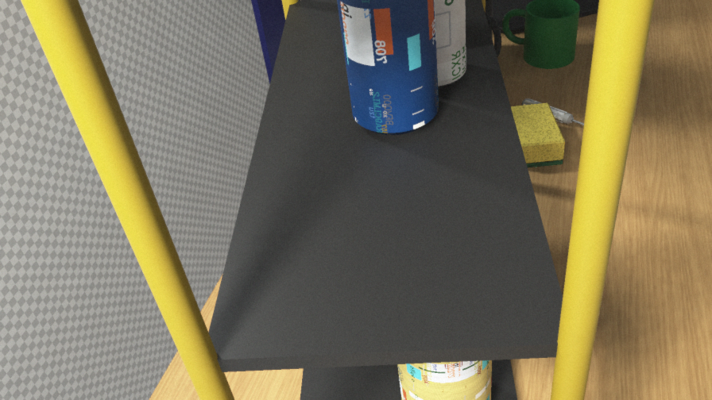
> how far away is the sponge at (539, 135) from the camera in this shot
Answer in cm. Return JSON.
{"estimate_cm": 80.5}
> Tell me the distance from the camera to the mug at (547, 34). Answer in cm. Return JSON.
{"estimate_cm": 95.3}
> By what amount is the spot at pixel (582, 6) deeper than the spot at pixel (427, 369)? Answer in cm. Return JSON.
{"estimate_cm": 61.5}
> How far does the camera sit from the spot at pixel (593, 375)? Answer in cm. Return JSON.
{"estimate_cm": 58.7}
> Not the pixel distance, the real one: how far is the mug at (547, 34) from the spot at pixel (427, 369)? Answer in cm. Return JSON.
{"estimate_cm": 62.4}
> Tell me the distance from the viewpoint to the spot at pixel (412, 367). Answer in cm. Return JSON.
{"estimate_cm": 49.8}
